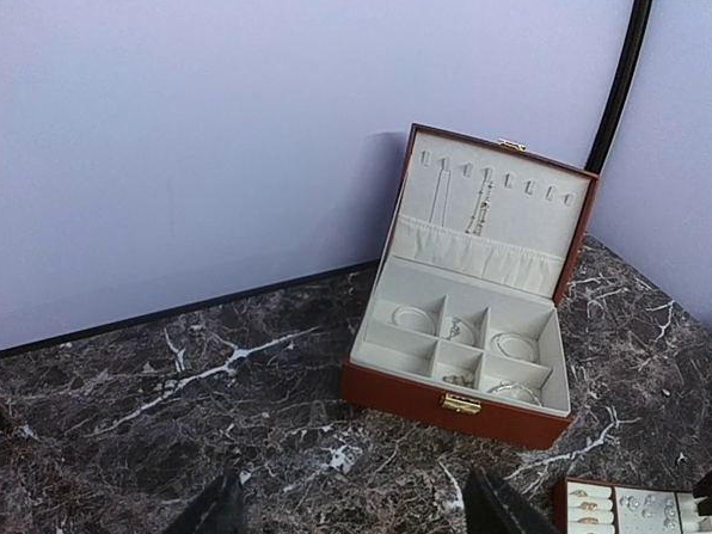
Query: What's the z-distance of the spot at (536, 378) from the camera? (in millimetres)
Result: I'd say 422 mm.
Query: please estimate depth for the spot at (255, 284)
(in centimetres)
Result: Somewhere near 54.1 cm.
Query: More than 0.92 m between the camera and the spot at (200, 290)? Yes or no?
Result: no
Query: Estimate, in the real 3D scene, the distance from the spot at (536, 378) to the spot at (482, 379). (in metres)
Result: ~0.079 m
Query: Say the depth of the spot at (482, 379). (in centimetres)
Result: About 39.9 cm from the camera.
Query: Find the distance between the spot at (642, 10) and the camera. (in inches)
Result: That's 22.8 in.
